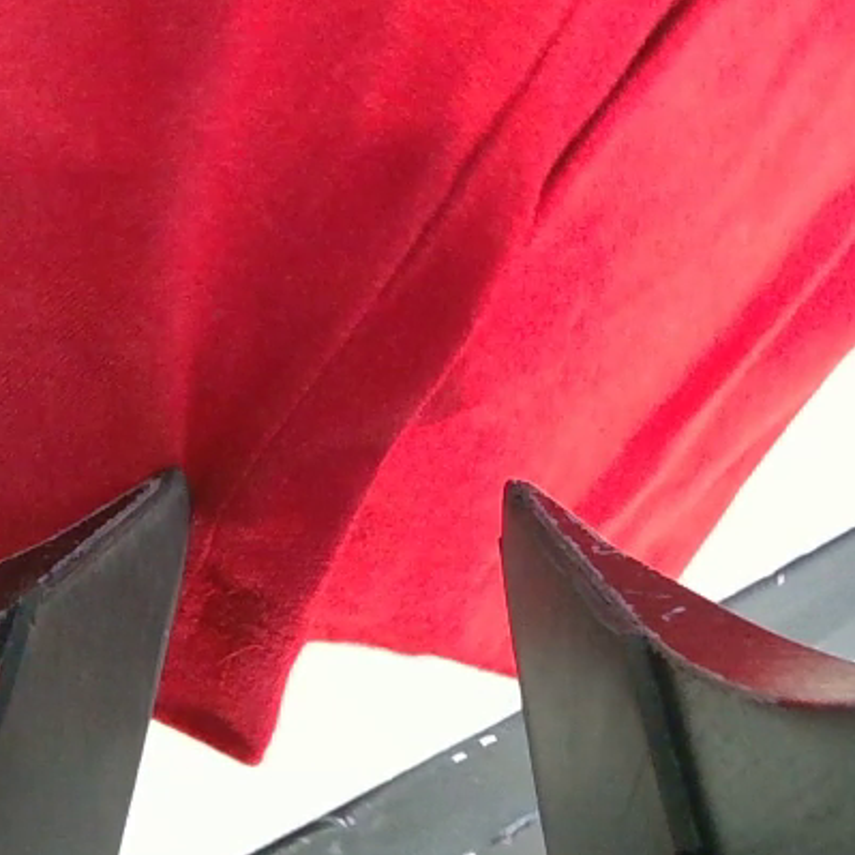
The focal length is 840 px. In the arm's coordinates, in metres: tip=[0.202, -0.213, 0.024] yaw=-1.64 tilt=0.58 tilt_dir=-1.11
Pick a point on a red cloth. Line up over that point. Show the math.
Red cloth: at (363, 202)
Spot straight below the gripper: (313, 463)
Error right in the picture ~ 0.012 m
Error up in the picture ~ 0.048 m
Picture right, in the arm's axes = (cos(yaw), sin(yaw)) = (cos(-1.64), sin(-1.64)) = (-0.069, -0.998)
Picture up, in the arm's axes = (-sin(yaw), cos(yaw)) = (0.998, -0.069)
Move = error right * picture right + error up * picture up = 0.012 * (-0.069, -0.998) + 0.048 * (0.998, -0.069) = (0.047, -0.015) m
New position = tip + move = (0.202, -0.213) + (0.047, -0.015) = (0.249, -0.228) m
Length of the move = sqrt(0.047**2 + (-0.015)**2) = 0.049 m
Lined up before moving (within 0.02 m)? 0.049 >= 0.02, so no
